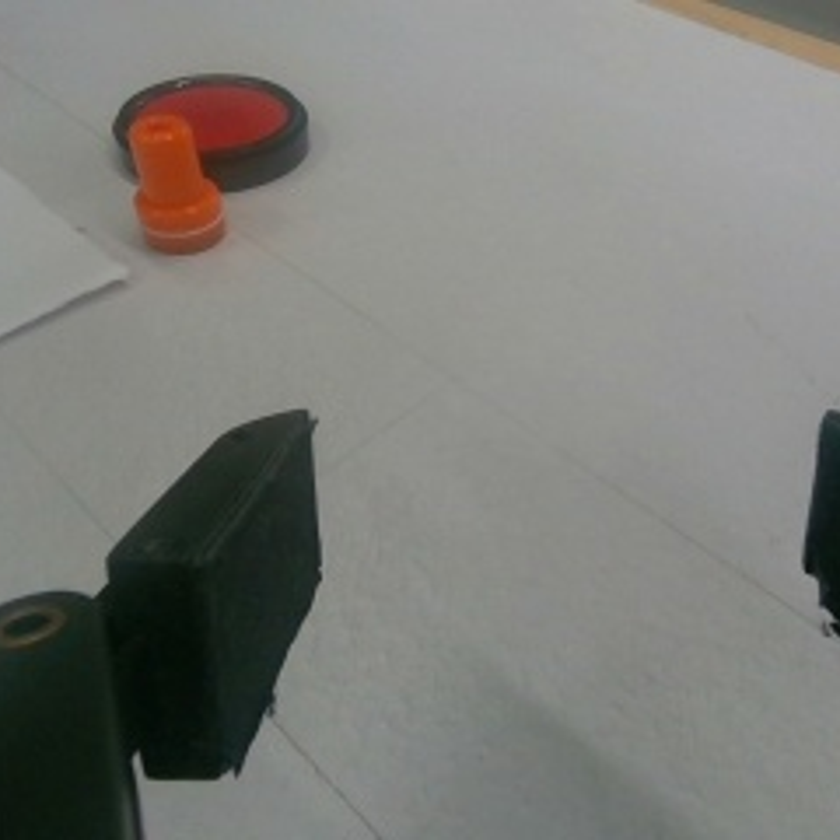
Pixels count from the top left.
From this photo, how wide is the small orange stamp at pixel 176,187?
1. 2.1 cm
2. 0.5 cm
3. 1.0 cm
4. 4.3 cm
1
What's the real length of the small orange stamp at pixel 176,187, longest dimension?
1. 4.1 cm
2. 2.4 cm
1
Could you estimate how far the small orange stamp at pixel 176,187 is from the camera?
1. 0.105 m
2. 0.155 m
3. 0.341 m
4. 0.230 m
4
